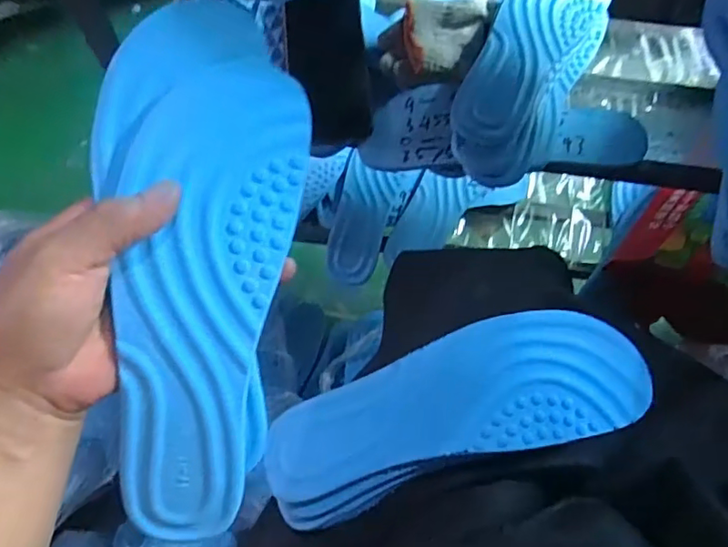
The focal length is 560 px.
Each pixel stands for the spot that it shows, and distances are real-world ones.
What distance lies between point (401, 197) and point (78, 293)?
49.3 cm

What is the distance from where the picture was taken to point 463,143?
47.1cm

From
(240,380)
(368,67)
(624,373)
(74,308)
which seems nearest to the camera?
(74,308)

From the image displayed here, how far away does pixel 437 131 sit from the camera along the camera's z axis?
0.500 metres

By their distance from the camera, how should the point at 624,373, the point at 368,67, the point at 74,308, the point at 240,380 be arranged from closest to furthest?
1. the point at 74,308
2. the point at 240,380
3. the point at 624,373
4. the point at 368,67

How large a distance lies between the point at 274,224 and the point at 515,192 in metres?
0.509

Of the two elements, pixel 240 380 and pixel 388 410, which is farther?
pixel 388 410

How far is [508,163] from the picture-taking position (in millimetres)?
467

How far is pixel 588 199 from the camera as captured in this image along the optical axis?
72.8 cm

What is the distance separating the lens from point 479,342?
14.31 inches

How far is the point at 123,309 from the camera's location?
271mm

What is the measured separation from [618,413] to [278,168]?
0.257 meters

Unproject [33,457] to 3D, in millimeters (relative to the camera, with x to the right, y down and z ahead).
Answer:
(-151, 84, 260)

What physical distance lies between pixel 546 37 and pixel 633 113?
0.112m

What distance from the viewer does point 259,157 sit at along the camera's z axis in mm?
287

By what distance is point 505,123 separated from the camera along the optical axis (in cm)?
46.5

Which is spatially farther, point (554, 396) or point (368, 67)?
point (368, 67)

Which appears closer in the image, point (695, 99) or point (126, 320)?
point (126, 320)

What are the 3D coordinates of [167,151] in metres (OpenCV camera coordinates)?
(-0.094, -0.058, 0.274)

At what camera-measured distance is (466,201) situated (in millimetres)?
702

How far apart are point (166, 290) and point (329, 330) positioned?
0.567 metres

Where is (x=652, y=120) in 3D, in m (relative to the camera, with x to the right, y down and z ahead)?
(0.270, -0.143, 0.525)

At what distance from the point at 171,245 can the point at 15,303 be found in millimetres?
69
